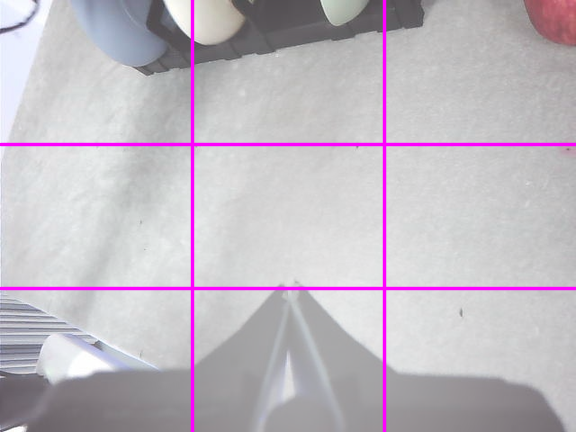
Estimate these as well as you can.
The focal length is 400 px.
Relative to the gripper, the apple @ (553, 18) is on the right.
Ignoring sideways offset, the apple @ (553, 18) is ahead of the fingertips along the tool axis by 18.4 cm.
